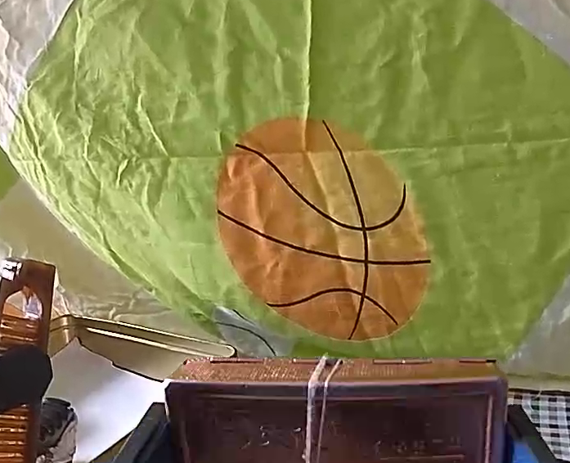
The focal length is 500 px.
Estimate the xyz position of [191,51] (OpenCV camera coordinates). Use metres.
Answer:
(-0.070, -0.132, 0.350)

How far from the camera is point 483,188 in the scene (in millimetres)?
311

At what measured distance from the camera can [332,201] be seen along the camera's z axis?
34.2 cm

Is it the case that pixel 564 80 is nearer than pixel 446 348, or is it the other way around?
pixel 564 80

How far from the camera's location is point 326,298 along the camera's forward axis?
1.158 feet

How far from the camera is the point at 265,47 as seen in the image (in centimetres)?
33.6

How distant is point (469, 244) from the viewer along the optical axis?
0.32m

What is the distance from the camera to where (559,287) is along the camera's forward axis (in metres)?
0.31

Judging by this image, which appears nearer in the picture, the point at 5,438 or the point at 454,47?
the point at 5,438

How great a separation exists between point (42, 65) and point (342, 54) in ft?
0.86

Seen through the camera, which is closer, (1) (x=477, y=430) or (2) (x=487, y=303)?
(1) (x=477, y=430)

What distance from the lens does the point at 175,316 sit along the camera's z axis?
17.00 inches

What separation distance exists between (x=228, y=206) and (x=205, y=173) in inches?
1.18

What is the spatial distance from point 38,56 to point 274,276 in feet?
0.94

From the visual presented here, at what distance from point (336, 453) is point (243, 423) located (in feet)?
0.07

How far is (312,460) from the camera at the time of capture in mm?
96

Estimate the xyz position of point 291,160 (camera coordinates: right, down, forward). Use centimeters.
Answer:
(0.4, -4.9, 34.6)

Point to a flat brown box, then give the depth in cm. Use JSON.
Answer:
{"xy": [334, 456], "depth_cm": 9.5}
